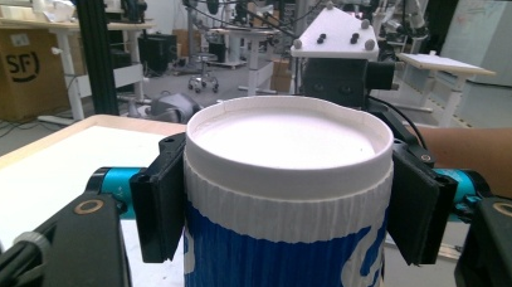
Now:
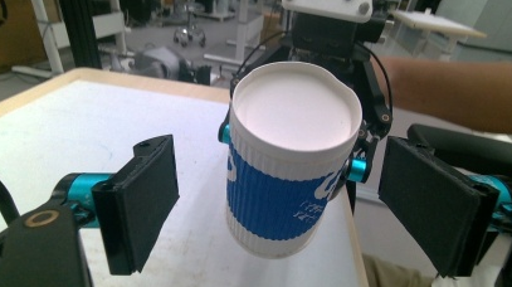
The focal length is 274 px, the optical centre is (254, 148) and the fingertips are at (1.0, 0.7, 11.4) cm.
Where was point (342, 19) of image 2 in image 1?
[350, 58]
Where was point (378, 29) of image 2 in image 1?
[388, 72]
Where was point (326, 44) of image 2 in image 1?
[337, 88]
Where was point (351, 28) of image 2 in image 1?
[361, 68]
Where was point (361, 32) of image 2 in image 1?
[372, 75]
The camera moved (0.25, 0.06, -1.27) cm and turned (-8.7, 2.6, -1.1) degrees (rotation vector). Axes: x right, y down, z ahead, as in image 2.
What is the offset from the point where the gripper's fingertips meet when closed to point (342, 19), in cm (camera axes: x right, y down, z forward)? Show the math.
In image 1: (350, 58)
Lens distortion: small
Corrected for the turn = (350, 58) rotated by (8.7, -2.6, 1.1) degrees = (344, 13)
Disparity in y = 13 - 19 = -6 px, too small to triangulate
Estimated depth ≈ 16.4 cm
Right of the camera = (x - centre x) × depth / focal length = (342 - 254) × 16.4 / 274 = 5.3 cm
Down from the camera = (y - centre y) × depth / focal length = (19 - 148) × 16.4 / 274 = -7.7 cm
Offset = (right, down, depth) - fingertips = (5.3, -7.7, 16.4) - (1.0, 0.7, 11.4) = (4.3, -8.4, 5.0) cm
Would closing now pinch that exact spot? no
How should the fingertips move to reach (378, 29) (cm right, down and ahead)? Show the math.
In image 1: (388, 72)
Lens distortion: small
Corrected for the turn = (388, 72) rotated by (8.7, -2.6, 1.1) degrees = (382, 30)
Disparity in x = 382 - 378 = 4 px, too small to triangulate
Estimated depth ≈ 18.0 cm
Right of the camera = (x - centre x) × depth / focal length = (378 - 254) × 18.0 / 274 = 8.1 cm
Down from the camera = (y - centre y) × depth / focal length = (29 - 148) × 18.0 / 274 = -7.8 cm
Offset = (right, down, depth) - fingertips = (8.1, -7.8, 18.0) - (1.0, 0.7, 11.4) = (7.1, -8.5, 6.6) cm
Would closing now pinch that exact spot? no
